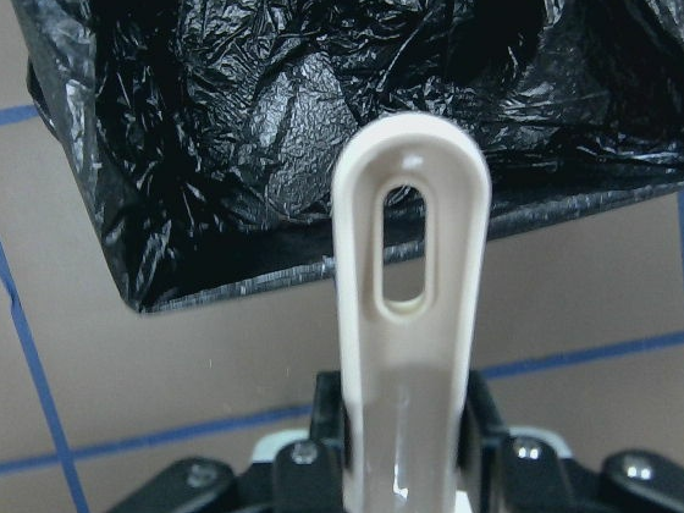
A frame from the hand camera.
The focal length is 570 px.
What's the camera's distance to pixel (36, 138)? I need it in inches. about 15.4 inches
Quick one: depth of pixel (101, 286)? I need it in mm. about 411 millimeters
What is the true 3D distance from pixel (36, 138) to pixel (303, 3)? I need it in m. about 0.202 meters
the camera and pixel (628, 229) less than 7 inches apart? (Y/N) N
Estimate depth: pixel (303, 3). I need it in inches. about 14.0 inches
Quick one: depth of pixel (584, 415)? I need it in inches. about 16.3 inches
